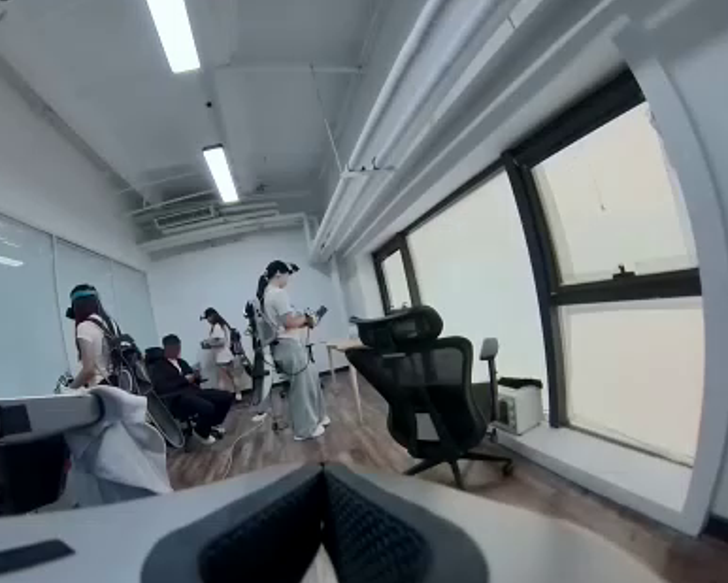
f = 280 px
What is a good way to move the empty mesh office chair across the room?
Roll it gently on its casters.
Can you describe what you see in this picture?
An office-like room with a wood-look floor, large windows on the right, an empty black mesh chair, and several people standing or sitting, some of them wearing backpack-like gear.
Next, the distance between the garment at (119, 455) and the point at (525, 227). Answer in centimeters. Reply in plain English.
The estimated distance from the point at (525, 227) to the garment at (119, 455) is 191cm.
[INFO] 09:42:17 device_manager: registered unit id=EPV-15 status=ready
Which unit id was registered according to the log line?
The registered unit id is EPV-15.
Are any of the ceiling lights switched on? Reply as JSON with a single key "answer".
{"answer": "yes"}
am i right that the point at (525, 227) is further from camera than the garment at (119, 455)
yes
